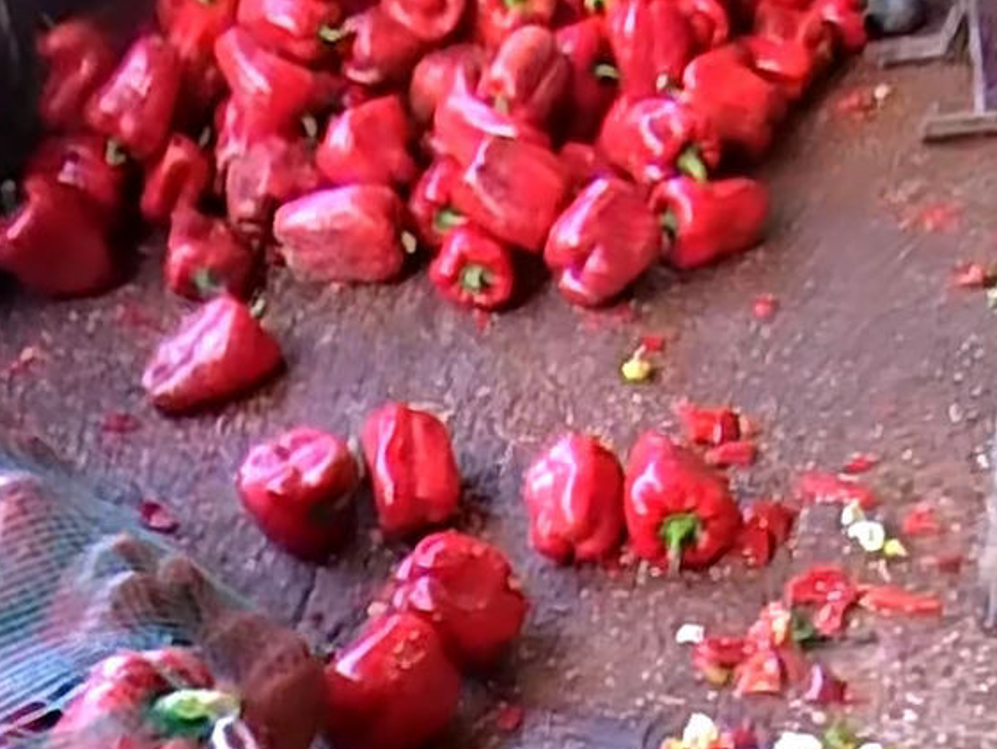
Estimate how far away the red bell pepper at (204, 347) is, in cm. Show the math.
Endpoints: (154, 407), (261, 320)
Real span ~ 12.7 cm
Span in the image = sqrt((261 - 154)**2 + (407 - 320)**2) = 138 px
Focal length ~ 1320 px
Distance from the camera = focal length * real span / span in the image = 1320 * 12.7 / 138 = 121.5 cm
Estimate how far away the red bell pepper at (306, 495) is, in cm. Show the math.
Endpoints: (301, 427), (301, 560)
Real span ~ 10.5 cm
Span in the image = 560 - 427 = 133 px
Distance from the camera = focal length * real span / span in the image = 1320 * 10.5 / 133 = 104.2 cm
